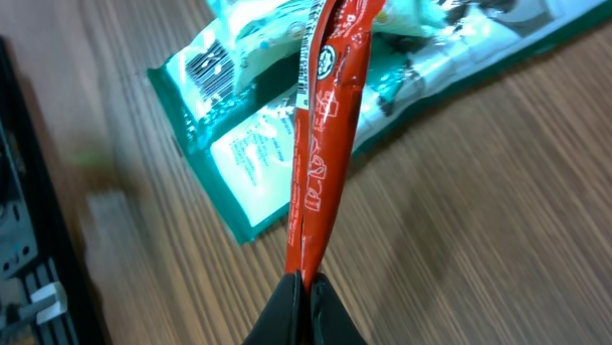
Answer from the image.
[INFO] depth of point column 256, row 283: 0.22 m
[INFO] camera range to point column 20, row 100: 0.33 m
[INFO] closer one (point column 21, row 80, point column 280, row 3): point column 280, row 3
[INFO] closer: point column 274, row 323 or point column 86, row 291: point column 274, row 323
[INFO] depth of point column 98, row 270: 0.28 m
